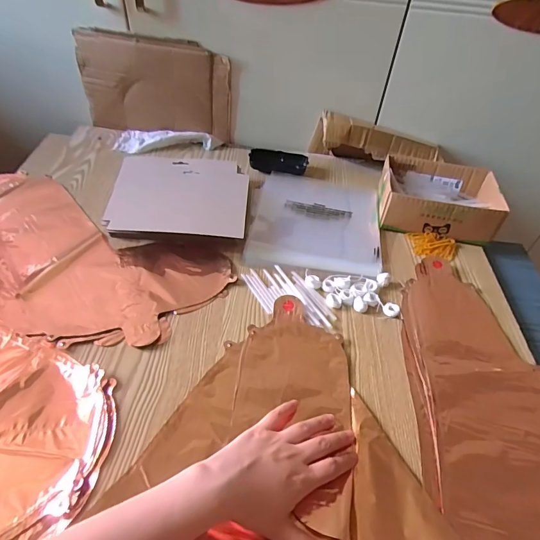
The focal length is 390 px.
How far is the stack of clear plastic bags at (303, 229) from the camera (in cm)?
64.4
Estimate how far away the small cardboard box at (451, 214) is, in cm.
65.1
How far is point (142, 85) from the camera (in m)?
0.718
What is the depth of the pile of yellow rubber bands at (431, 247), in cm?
61.4
